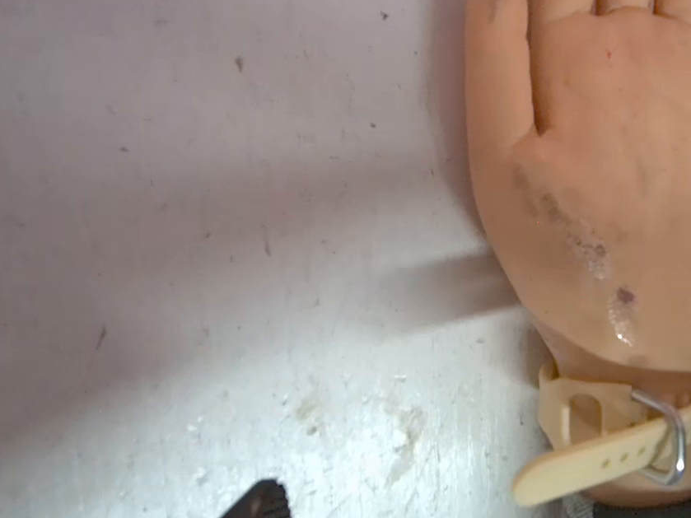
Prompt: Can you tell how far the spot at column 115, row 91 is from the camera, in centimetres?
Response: Around 12.0 centimetres

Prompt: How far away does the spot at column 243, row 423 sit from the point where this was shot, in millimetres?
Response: Around 140 millimetres

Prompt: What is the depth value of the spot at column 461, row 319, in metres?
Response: Around 0.154 metres

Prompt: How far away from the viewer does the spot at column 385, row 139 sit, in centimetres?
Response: Around 13.7 centimetres

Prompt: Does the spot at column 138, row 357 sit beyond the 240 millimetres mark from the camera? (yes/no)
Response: No

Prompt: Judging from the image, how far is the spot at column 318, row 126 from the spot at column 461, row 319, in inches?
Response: Around 2.5 inches

